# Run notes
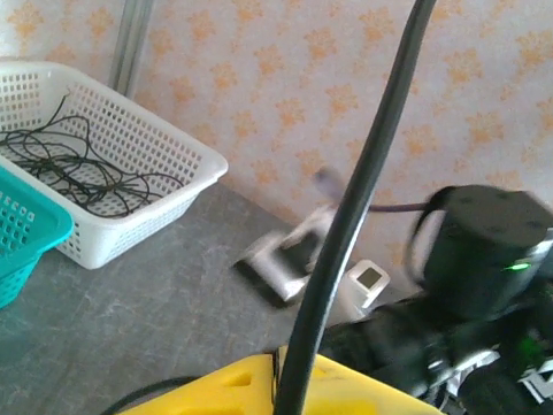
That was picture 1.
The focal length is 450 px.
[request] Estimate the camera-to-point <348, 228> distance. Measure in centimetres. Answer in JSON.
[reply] {"answer_cm": 6.8}
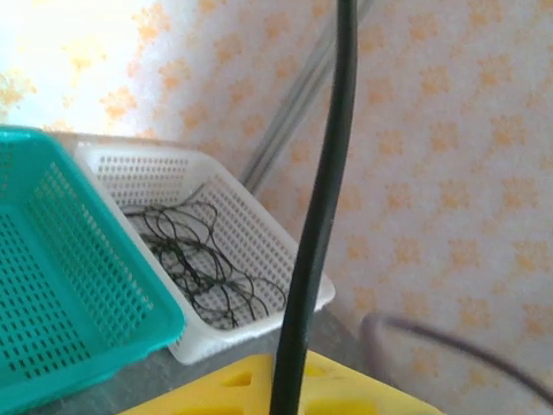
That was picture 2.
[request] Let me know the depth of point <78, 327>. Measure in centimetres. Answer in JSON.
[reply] {"answer_cm": 50.5}
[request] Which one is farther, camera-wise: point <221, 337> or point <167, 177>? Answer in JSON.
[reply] {"answer": "point <167, 177>"}
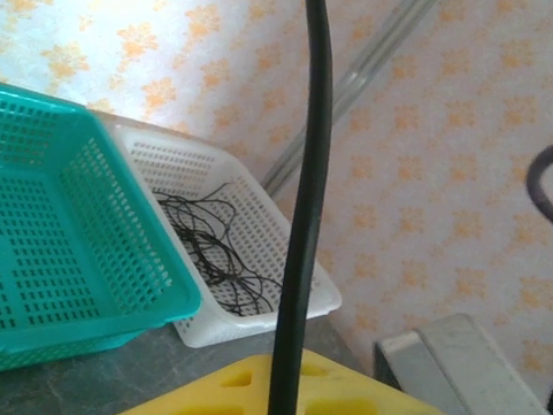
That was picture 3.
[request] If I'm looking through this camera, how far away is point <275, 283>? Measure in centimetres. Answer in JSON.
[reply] {"answer_cm": 71.0}
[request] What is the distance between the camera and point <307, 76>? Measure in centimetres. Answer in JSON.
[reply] {"answer_cm": 81.8}
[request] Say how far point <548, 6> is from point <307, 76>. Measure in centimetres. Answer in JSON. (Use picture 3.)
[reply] {"answer_cm": 39.2}
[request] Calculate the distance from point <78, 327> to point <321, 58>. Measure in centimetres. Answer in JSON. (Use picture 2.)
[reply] {"answer_cm": 60.2}
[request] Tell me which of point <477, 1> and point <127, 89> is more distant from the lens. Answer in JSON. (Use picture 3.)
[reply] {"answer": "point <477, 1>"}
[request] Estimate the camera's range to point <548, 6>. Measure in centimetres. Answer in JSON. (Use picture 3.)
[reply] {"answer_cm": 68.6}
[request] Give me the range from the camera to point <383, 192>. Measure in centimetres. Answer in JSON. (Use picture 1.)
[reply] {"answer_cm": 76.0}
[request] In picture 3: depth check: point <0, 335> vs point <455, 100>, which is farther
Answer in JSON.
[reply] {"answer": "point <455, 100>"}
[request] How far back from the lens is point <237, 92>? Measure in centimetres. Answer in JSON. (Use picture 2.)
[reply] {"answer_cm": 78.1}
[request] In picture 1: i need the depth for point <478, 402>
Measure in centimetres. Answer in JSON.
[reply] {"answer_cm": 42.7}
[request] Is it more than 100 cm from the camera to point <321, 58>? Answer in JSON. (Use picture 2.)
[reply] {"answer": false}
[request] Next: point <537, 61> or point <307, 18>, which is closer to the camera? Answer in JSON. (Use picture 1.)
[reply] {"answer": "point <537, 61>"}
